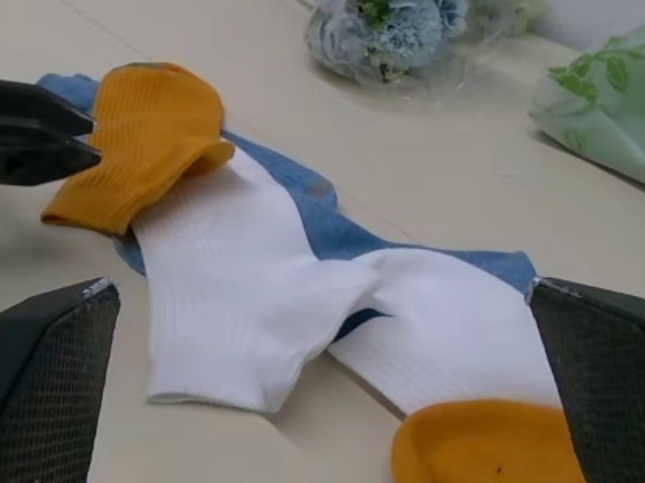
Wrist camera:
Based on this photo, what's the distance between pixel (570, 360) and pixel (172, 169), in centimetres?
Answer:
23.3 centimetres
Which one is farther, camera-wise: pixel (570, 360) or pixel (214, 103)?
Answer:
pixel (214, 103)
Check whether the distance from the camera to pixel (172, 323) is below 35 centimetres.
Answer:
yep
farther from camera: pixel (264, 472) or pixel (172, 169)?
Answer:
pixel (172, 169)
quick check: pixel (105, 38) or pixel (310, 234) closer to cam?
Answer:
pixel (310, 234)
